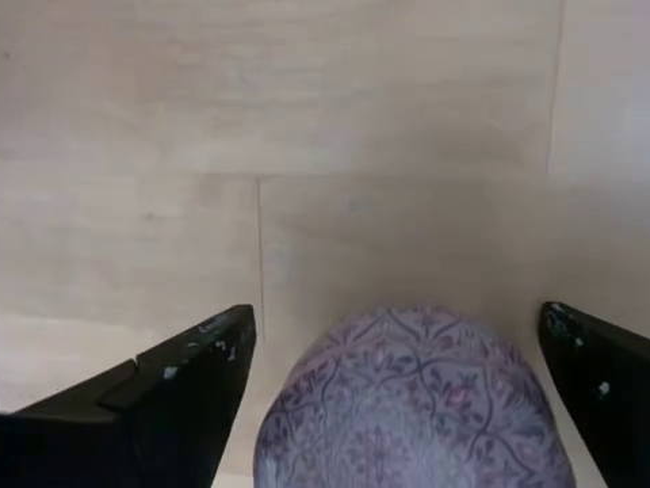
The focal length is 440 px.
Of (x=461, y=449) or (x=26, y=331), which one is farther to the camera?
(x=26, y=331)

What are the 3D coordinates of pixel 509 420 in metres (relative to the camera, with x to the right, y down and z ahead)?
(0.030, 0.029, 0.069)

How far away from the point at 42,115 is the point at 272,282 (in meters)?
0.078

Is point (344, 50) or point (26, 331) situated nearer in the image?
point (344, 50)

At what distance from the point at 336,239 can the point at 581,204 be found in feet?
0.186

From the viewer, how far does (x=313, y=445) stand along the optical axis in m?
0.076

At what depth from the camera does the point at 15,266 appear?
13.9 centimetres

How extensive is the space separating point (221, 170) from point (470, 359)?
0.248 ft

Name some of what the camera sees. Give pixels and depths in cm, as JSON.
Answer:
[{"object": "lavender patterned puck", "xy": [412, 399], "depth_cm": 7.1}]

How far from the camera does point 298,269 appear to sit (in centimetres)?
11.5

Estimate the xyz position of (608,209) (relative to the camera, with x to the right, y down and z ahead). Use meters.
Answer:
(0.062, -0.008, 0.092)

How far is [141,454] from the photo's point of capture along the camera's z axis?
6.4 cm

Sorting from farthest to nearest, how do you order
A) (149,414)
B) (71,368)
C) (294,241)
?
(71,368)
(294,241)
(149,414)

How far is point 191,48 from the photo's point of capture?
0.108 m

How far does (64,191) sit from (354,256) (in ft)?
0.279

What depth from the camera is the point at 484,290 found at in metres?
0.103

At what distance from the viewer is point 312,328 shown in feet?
0.387

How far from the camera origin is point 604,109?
0.087 m
